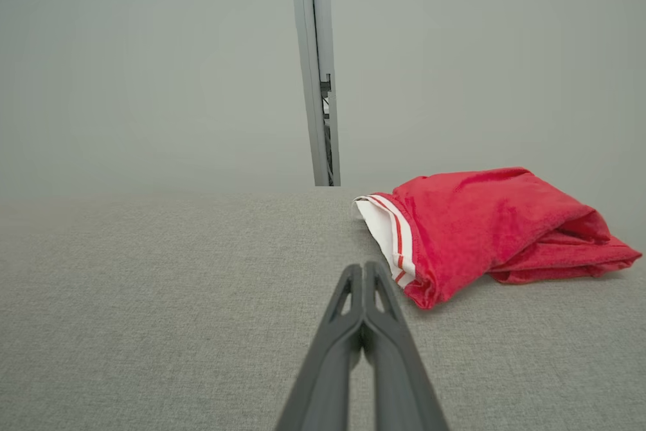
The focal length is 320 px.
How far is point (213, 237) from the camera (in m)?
0.328
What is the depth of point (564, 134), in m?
0.612
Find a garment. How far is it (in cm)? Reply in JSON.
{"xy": [463, 226], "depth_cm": 26.1}
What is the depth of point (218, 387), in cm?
19.7
